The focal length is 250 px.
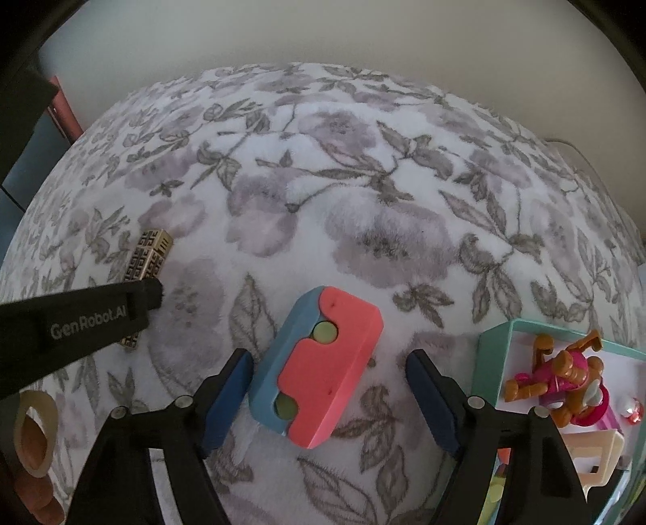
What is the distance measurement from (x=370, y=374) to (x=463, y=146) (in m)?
0.211

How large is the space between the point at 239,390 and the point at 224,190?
0.137 m

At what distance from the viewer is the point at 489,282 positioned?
0.425 feet

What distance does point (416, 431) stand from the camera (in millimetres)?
103

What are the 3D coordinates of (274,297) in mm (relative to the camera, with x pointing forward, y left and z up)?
(131, 28, -7)

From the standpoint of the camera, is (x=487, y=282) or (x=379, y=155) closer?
(x=487, y=282)

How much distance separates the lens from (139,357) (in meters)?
0.118

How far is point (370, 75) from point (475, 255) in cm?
28.7

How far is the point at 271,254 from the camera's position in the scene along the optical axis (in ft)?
0.463

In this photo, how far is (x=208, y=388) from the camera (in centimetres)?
7.7

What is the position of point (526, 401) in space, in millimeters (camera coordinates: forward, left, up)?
(99, -118, -69)

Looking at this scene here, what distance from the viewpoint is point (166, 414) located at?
0.061 meters

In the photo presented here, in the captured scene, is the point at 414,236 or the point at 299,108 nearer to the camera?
the point at 414,236

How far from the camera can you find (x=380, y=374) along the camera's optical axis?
115mm

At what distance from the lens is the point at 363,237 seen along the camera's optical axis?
14.2 centimetres

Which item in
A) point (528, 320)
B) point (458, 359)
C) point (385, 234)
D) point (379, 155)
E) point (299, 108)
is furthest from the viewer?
point (299, 108)

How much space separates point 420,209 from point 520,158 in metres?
0.183
